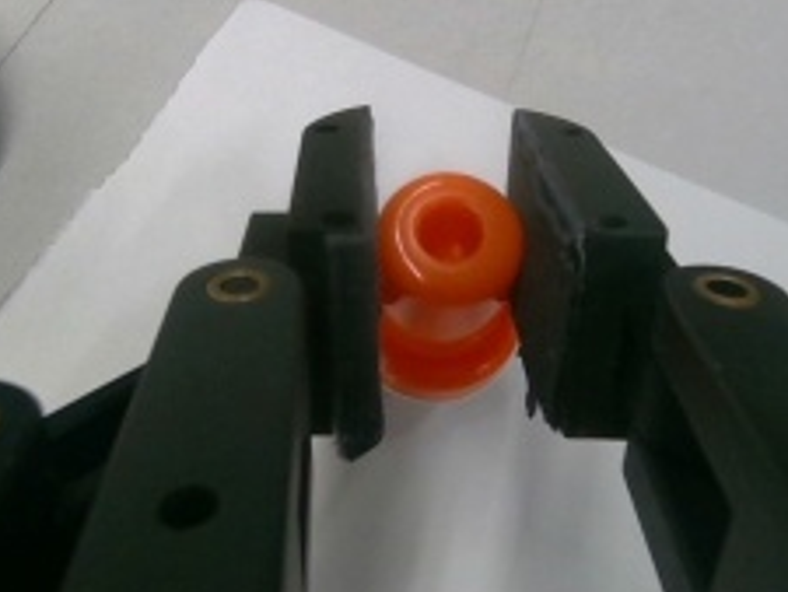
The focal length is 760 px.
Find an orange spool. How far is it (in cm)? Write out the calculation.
Location: (446, 222)
Edge pixels: (450, 173), (450, 397)
Span in the image = 397 − 173 = 224 px
Physical span ≈ 3.1 cm
Distance from the camera = focal length × physical span / span in the image = 760 × 3.1 / 224 = 10.5 cm
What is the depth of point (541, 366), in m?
0.089
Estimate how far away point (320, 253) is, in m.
0.078
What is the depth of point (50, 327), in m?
0.121
